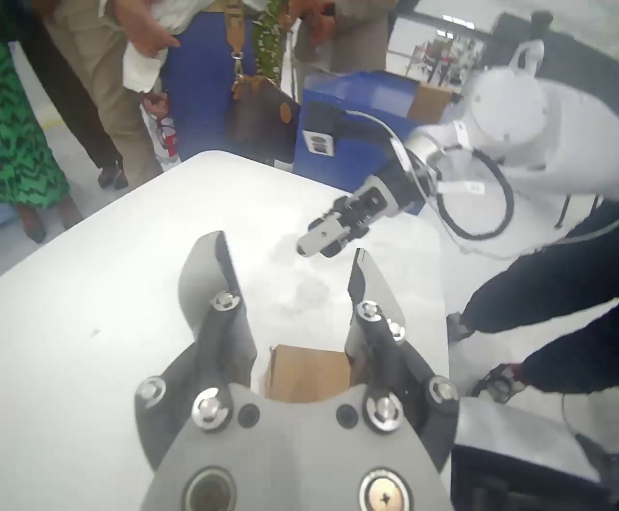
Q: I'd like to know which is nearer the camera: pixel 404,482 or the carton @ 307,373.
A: pixel 404,482
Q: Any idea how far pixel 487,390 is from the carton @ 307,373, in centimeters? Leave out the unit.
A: 108.6
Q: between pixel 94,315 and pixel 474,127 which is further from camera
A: pixel 94,315
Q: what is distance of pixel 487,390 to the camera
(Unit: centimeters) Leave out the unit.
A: 88.7
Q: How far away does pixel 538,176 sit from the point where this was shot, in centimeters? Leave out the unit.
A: 21.9
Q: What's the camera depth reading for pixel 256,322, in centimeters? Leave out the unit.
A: 30.0
